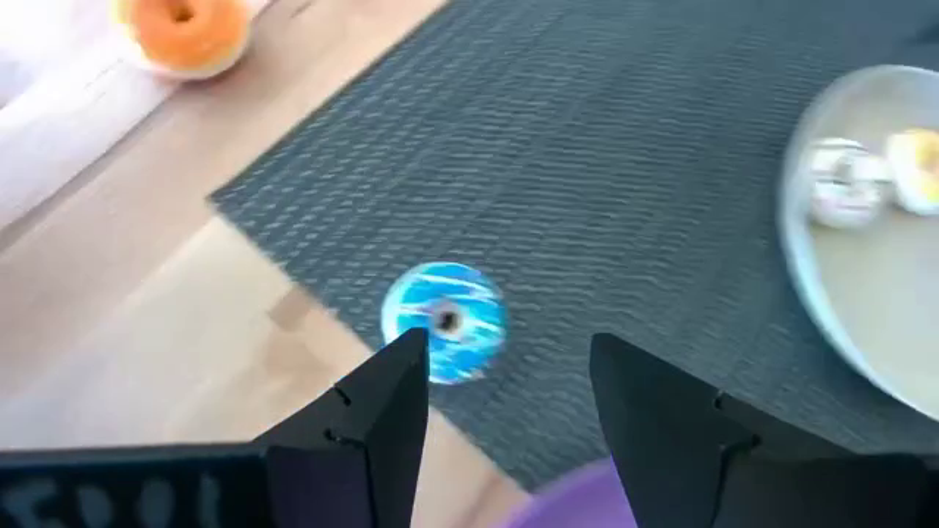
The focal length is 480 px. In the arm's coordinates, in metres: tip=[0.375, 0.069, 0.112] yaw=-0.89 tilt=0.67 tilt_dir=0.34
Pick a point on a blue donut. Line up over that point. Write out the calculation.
Blue donut: pixel (443, 321)
Where the gripper would land: (443, 373)
Offset right in the image ~ 0.000 m
Offset up in the image ~ 0.021 m
Image right, in the arm's axes = (cos(yaw), sin(yaw)) = (cos(-0.89), sin(-0.89)) = (0.629, -0.777)
Image up, in the arm's axes = (-sin(yaw), cos(yaw)) = (0.777, 0.629)
Move = offset right * image right + offset up * image up = 0.000 * (0.629, -0.777) + 0.021 * (0.777, 0.629) = (0.016, 0.013) m
New position = tip + move = (0.375, 0.069) + (0.016, 0.013) = (0.391, 0.082) m
Distance to move = sqrt(0.016**2 + 0.013**2) = 0.021 m
Lined up to begin with (within 0.02 m)? 0.021 >= 0.02, so no
